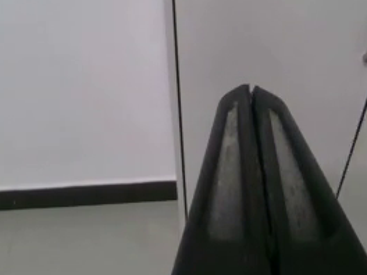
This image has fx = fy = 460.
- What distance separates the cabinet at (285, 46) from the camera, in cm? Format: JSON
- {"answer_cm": 47.9}
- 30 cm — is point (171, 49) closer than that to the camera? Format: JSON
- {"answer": false}
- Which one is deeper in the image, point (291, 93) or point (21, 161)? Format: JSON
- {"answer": "point (21, 161)"}
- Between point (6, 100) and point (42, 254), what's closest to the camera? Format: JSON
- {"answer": "point (6, 100)"}
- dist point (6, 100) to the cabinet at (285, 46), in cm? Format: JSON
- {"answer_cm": 58.4}
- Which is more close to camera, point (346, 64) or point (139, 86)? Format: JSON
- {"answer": "point (346, 64)"}
